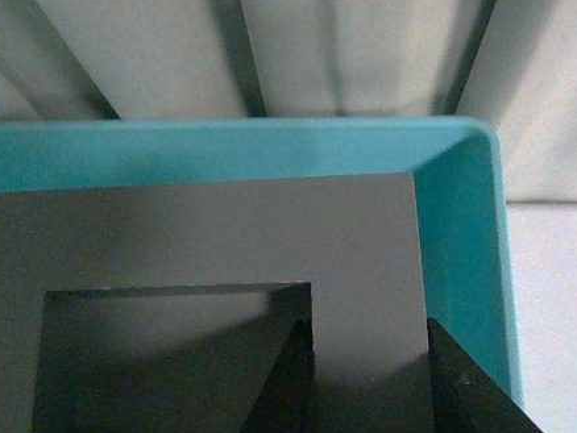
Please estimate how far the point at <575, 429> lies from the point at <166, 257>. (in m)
0.23 m
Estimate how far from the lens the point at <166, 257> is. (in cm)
9 cm
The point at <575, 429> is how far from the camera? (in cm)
24 cm
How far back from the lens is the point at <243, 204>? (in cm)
9 cm
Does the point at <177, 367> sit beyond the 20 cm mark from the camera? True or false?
false
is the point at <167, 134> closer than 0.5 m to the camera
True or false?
true
